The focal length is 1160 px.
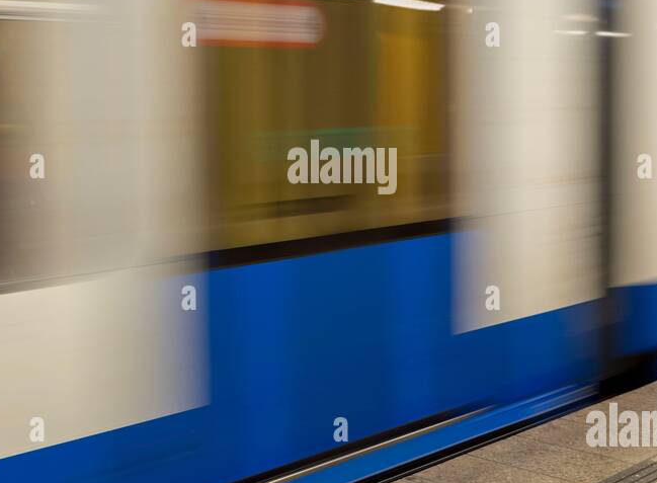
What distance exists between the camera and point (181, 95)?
131 inches

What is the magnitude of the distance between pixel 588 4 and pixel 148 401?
2784 mm

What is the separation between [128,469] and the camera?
3288mm

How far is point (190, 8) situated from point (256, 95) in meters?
0.35

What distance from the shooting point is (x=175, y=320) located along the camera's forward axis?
3375 mm

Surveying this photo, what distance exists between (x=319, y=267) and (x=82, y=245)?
0.92m

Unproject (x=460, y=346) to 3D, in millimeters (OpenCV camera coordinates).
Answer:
(501, 401, 4419)

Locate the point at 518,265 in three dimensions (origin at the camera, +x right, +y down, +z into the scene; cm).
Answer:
(76, 10, 465)

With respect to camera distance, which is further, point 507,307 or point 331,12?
point 507,307

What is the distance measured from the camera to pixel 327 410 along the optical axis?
3.92m

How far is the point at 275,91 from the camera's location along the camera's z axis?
3594 millimetres

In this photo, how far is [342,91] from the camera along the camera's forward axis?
3.82 metres

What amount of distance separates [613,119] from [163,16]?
8.68 ft

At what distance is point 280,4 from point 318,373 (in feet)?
3.96

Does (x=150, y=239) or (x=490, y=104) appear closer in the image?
(x=150, y=239)

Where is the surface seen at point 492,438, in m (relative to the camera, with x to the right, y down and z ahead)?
(0.68, 0.81, 4.79)

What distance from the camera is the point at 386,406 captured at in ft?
13.6

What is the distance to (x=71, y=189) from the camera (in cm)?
310

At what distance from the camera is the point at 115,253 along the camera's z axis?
321cm

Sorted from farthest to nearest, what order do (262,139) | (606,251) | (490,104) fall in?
(606,251), (490,104), (262,139)

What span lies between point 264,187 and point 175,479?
915mm

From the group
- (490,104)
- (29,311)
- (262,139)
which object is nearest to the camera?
(29,311)

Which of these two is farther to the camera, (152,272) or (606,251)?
(606,251)
